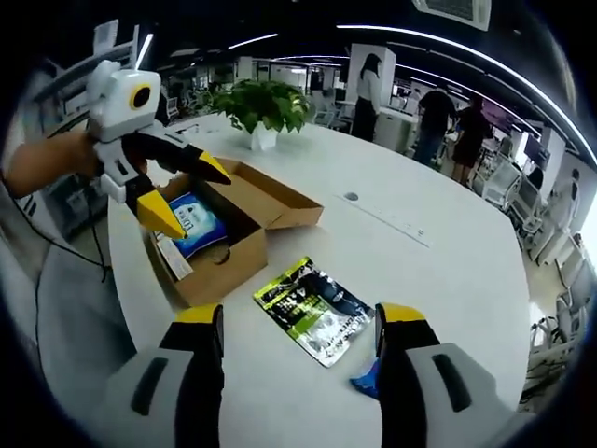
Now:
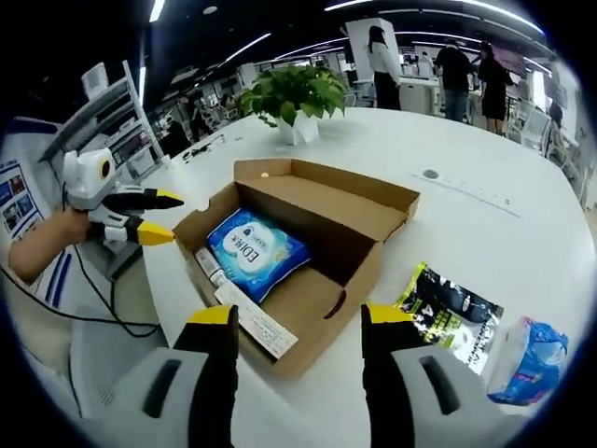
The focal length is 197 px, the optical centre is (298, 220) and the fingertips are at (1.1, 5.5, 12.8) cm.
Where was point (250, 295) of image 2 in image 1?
[180, 250]
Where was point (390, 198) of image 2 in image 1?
[291, 201]
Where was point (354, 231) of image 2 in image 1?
[249, 218]
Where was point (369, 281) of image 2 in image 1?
[255, 257]
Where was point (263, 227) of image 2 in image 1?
[201, 208]
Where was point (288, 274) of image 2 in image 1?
[209, 244]
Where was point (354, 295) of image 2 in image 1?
[242, 261]
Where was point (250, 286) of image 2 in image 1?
[182, 245]
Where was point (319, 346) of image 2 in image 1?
[212, 289]
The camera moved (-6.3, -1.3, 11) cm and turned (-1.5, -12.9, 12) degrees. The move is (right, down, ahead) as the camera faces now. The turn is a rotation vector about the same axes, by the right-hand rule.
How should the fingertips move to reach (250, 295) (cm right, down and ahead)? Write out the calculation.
Match in image 1: (180, 250)
Lens distortion: too large to triangulate
Depth by eye: about 24.0 cm
Right of the camera: about -6.3 cm
Down from the camera: about 9.8 cm
From the fingertips = (right, down, depth) - fingertips = (-6.3, 9.8, 24.0) - (1.1, 5.5, 12.8) = (-7.4, 4.3, 11.2) cm
If I closed now, would that point be between the fingertips? no
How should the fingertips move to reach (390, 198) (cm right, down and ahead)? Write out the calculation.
Match in image 1: (291, 201)
Lens distortion: too large to triangulate
Depth by eye: about 30.5 cm
Right of the camera: about 15.5 cm
Down from the camera: about -3.8 cm
From the fingertips = (right, down, depth) - fingertips = (15.5, -3.8, 30.5) - (1.1, 5.5, 12.8) = (14.4, -9.3, 17.7) cm
If I closed now, would that point be between the fingertips? no
